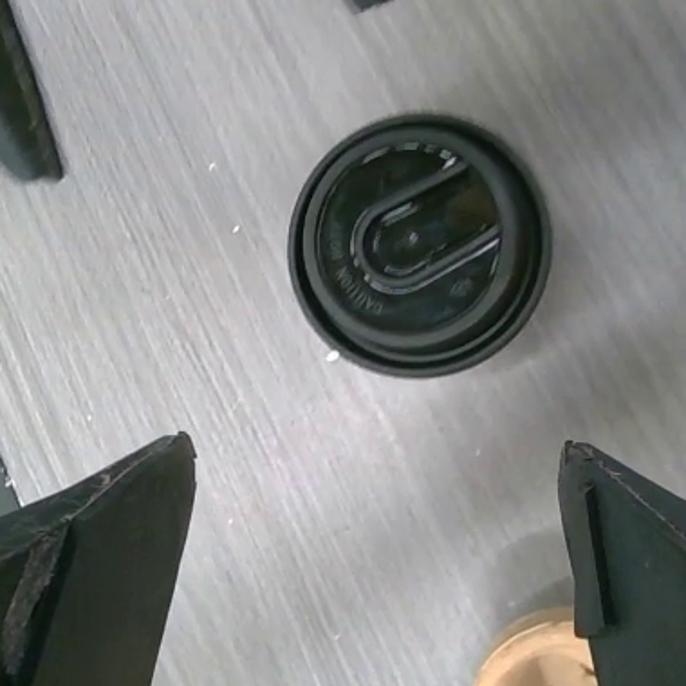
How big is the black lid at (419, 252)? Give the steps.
Actual span ≈ 8.4 cm
Opposite edges: (419, 116), (419, 374)
Apparent span = 374 - 116 = 258 px
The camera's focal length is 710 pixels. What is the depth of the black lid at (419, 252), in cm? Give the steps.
Distance from the camera = focal length × actual span / apparent span = 710 × 8.4 / 258 = 23.1 cm
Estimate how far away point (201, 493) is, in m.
0.35
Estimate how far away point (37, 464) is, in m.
0.37
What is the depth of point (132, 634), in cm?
11.5
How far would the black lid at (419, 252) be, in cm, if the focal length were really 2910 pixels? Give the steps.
Distance from the camera = focal length × actual span / apparent span = 2910 × 8.4 / 258 = 94.7 cm
